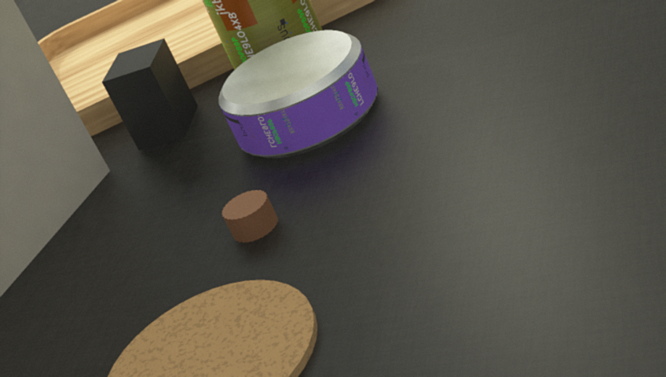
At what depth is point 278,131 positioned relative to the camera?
582 millimetres

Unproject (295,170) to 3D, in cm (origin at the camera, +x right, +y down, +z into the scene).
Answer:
(-2.0, -0.9, 57.9)

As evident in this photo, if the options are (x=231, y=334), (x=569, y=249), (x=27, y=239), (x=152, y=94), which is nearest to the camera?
(x=569, y=249)

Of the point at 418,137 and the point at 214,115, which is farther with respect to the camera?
the point at 214,115

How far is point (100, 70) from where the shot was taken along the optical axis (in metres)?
0.82

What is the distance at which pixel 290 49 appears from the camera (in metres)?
0.63

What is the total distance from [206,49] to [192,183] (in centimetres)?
14.3

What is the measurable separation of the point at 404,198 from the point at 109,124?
0.921 ft

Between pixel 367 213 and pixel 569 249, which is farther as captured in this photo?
pixel 367 213

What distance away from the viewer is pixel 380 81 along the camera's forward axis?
0.63m

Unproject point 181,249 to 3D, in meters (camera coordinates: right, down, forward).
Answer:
(-0.076, 0.031, 0.554)

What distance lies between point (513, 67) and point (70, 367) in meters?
0.27

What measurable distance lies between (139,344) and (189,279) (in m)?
0.05

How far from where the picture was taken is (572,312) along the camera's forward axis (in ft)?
1.33

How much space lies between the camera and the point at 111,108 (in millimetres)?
721

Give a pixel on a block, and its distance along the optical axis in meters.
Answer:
(151, 94), 0.655 meters

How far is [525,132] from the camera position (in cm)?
52.4

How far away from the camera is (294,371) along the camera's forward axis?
433 millimetres
